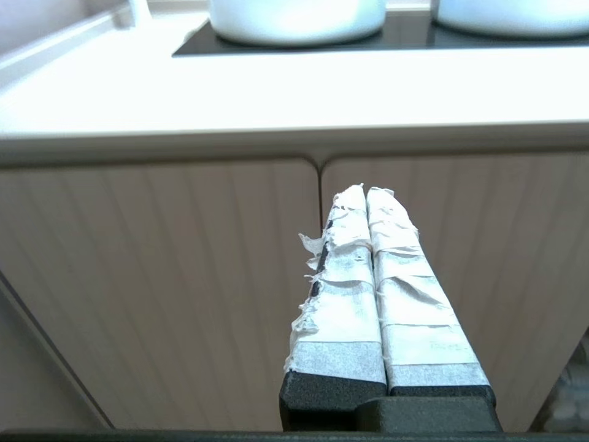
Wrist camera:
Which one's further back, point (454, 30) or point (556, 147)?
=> point (454, 30)
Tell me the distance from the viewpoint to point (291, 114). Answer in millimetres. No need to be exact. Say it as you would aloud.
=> four hundred forty-two millimetres
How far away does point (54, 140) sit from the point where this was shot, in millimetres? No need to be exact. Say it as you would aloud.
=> four hundred thirty-three millimetres
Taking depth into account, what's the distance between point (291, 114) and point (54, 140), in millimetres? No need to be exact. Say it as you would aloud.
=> two hundred forty-three millimetres
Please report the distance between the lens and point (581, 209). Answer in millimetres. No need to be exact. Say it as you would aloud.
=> four hundred fifty-four millimetres
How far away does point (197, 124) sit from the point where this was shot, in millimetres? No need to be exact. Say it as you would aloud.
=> four hundred thirty-three millimetres
